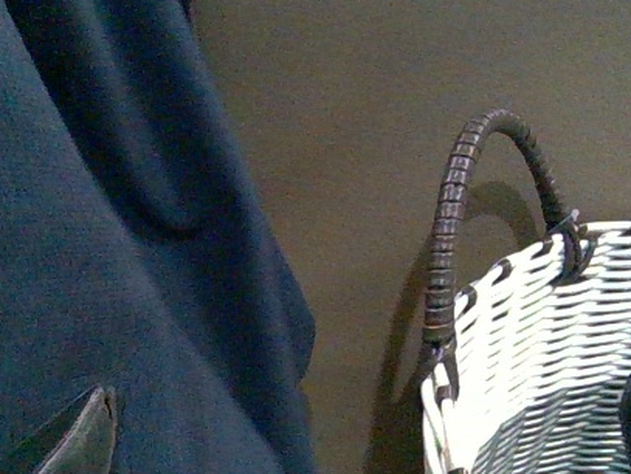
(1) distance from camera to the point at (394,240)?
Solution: 38.0 centimetres
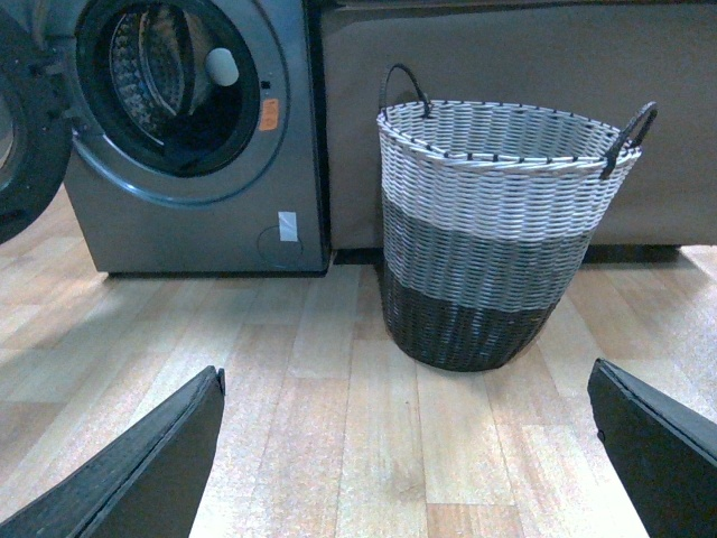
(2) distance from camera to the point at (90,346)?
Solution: 94.5 centimetres
